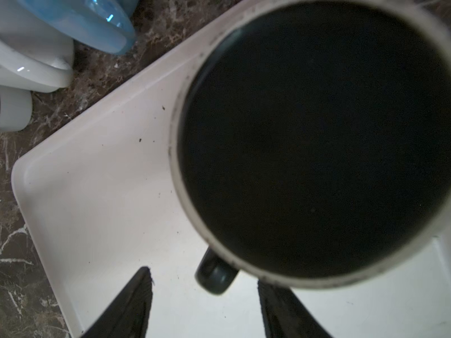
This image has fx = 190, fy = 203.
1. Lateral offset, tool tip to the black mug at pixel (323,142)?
Probably 3.3 centimeters to the right.
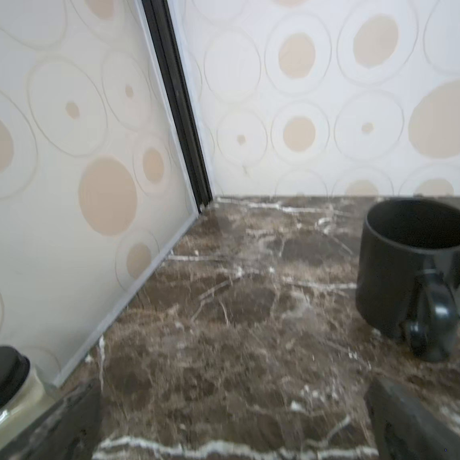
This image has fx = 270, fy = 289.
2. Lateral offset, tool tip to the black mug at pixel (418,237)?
Probably 18.5 centimeters to the right.
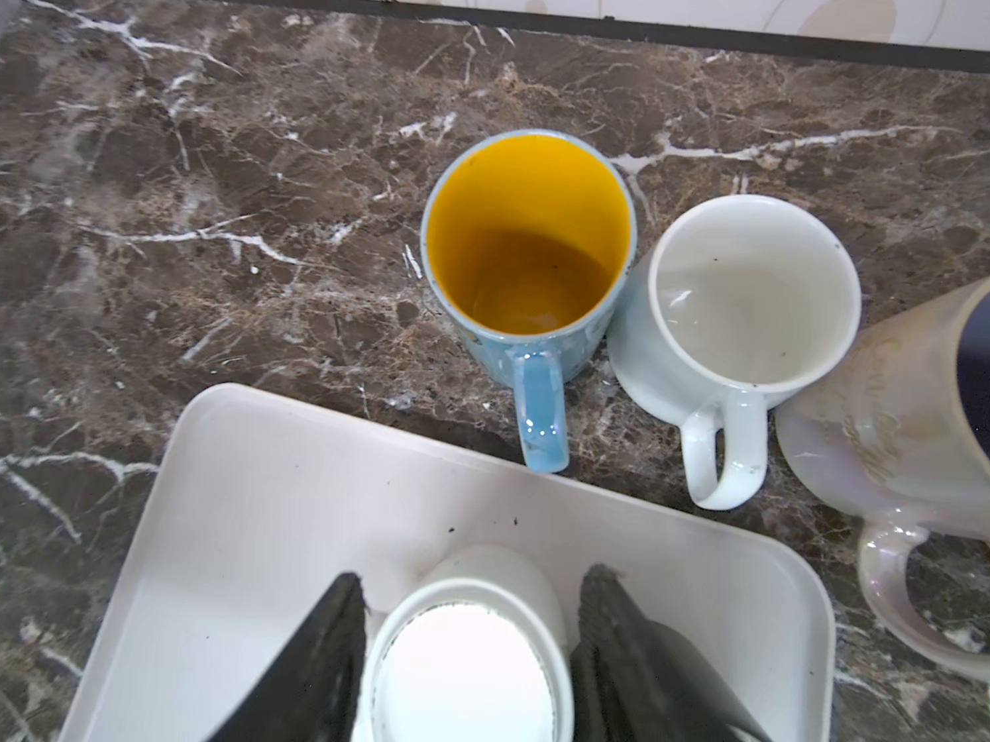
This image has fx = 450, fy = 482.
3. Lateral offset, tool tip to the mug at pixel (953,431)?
Probably 15.0 centimeters to the right.
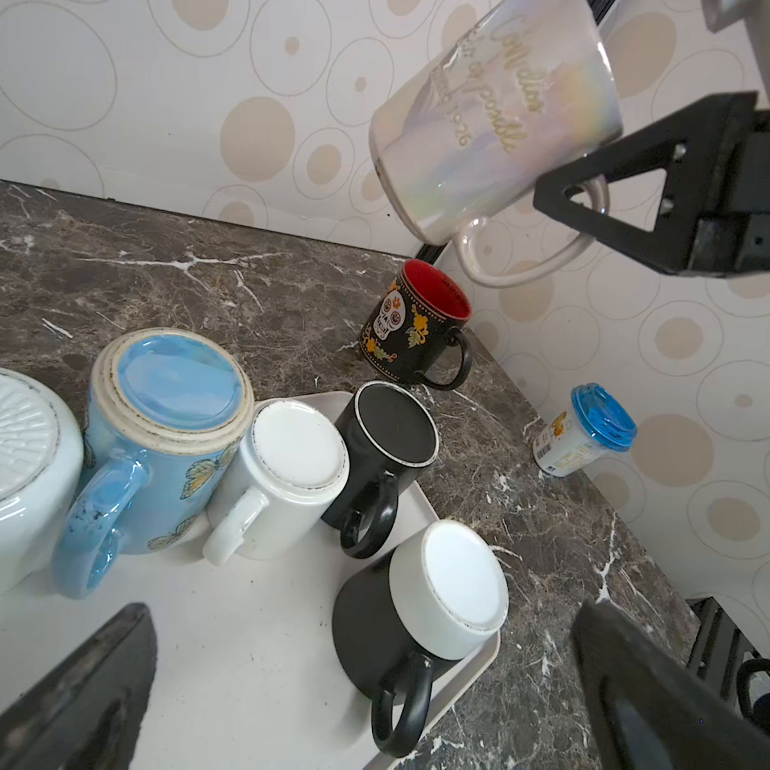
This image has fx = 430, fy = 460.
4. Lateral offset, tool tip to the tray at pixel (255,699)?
Probably 6.6 centimeters to the left.
